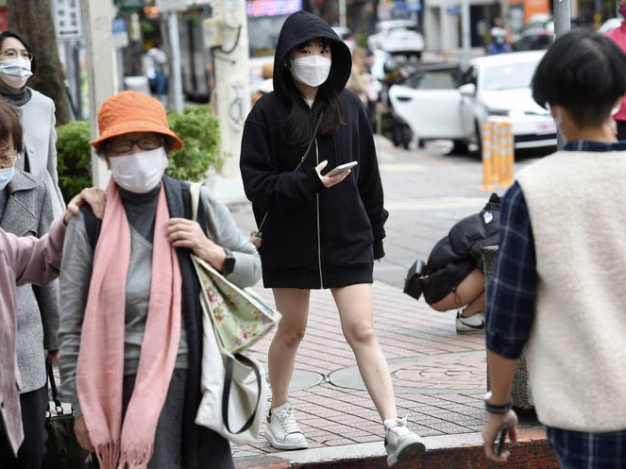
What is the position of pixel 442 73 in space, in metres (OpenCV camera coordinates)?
(2.34, -2.92, 21.82)

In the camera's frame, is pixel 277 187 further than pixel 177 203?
Yes

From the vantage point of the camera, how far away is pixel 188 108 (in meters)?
13.9

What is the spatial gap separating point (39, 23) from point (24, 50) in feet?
17.9

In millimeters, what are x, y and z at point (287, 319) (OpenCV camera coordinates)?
(-111, 371, 5278)

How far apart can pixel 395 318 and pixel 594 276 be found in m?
5.70

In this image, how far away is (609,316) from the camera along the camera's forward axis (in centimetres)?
285

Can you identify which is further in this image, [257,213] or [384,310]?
[384,310]

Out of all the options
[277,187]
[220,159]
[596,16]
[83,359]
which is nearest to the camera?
[83,359]

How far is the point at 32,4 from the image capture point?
37.9 ft

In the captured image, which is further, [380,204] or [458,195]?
[458,195]

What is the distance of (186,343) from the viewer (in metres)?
3.63

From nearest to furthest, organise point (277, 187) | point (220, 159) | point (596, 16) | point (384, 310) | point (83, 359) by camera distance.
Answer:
point (83, 359)
point (277, 187)
point (384, 310)
point (220, 159)
point (596, 16)

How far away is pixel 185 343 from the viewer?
143 inches

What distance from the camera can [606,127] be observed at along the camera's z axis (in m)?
2.94

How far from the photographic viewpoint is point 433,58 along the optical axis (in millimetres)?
65043

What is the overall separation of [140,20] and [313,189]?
48.7 m

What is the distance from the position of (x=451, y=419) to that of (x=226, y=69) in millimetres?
10808

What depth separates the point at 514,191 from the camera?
2937 mm

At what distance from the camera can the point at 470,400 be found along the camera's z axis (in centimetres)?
607

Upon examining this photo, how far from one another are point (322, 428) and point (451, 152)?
54.3ft

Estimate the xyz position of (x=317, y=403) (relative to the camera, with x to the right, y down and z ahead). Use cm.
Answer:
(2, 87, 623)

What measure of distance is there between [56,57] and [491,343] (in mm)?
9102
